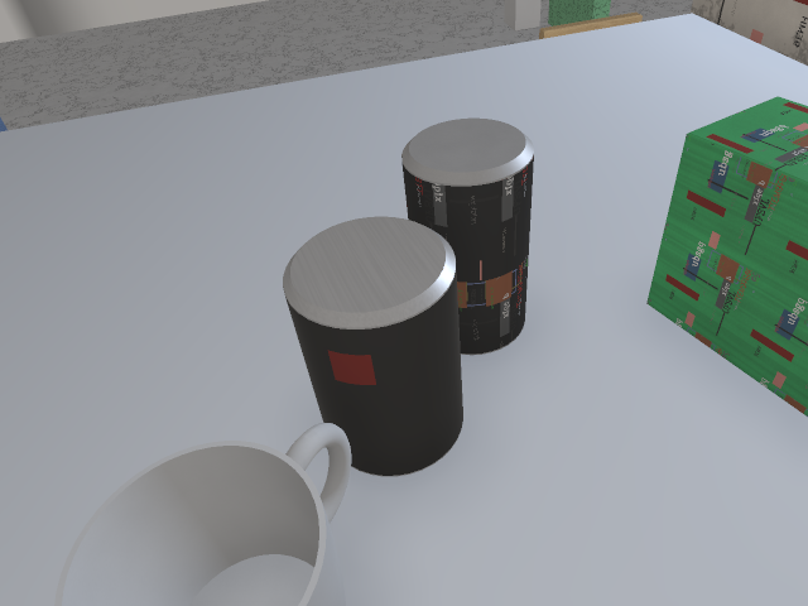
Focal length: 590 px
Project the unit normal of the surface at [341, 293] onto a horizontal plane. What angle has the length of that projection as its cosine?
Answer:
Around 90 deg
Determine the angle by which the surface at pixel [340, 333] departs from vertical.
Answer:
Around 1 deg
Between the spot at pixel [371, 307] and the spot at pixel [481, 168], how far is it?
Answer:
Around 9.3 centimeters
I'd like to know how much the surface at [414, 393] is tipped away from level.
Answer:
Around 90 deg
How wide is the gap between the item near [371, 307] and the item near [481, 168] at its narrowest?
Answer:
Around 1.8 centimeters
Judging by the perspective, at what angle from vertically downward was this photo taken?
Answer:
Around 49 deg
